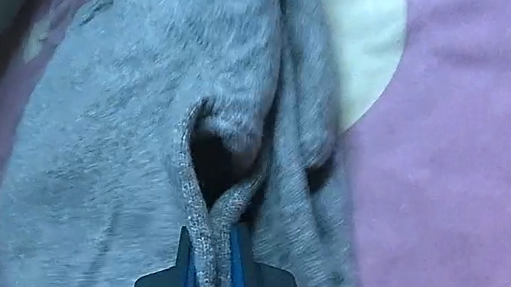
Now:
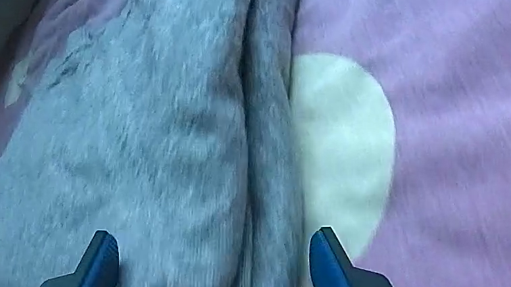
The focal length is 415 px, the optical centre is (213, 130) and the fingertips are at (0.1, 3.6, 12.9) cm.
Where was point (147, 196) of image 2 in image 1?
[196, 54]
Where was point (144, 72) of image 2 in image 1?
out of view
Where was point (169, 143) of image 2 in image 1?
[214, 8]
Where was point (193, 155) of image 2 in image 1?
[235, 11]
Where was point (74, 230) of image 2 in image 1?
[121, 108]
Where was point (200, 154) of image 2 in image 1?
[240, 9]
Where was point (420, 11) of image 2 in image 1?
out of view
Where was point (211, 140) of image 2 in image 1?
out of view
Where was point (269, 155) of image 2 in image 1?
[306, 18]
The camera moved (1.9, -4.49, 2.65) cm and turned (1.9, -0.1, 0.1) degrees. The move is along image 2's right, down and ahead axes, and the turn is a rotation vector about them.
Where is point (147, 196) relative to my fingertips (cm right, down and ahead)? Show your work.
Match in image 1: (196, 54)
Lens distortion: small
Corrected for the turn = (196, 54) rotated by (-1.9, 0.1, -0.1) degrees = (197, 68)
Disparity in y = 68 − 196 = -128 px
Pixels from centre = 68 − 130 = -62 px
Depth = (focal length × move down − pixels from centre × move ahead) / disparity = (415 × (-4.49) − (-62) × 2.65) / (-128) = (-1863.35 − (-164.3)) / (-128) = -1699.05 / (-128) = 13.3 cm
Right of the camera = (x − centre x) × depth / focal length = (147 − 213) × 13.3 / 415 = -2.1 cm
Down from the camera = (y − centre y) × depth / focal length = (196 − 130) × 13.3 / 415 = 2.1 cm
Offset = (right, down, depth) − fingertips = (-2.1, 2.1, 13.3) − (0.1, 3.6, 12.9) = (-2.2, -1.5, 0.4) cm
Between the fingers? maybe
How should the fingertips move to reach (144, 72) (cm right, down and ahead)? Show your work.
Match in image 1: out of view, so can't triangulate
Depth by eye ≈ 18.3 cm
Right of the camera = (x − centre x) × depth / focal length = (144 − 213) × 18.3 / 415 = -3.0 cm
Down from the camera = (y − centre y) × depth / focal length = (72 − 130) × 18.3 / 415 = -2.6 cm
Offset = (right, down, depth) − fingertips = (-3.0, -2.6, 18.3) − (0.1, 3.6, 12.9) = (-3.1, -6.2, 5.4) cm
Between the fingers? no
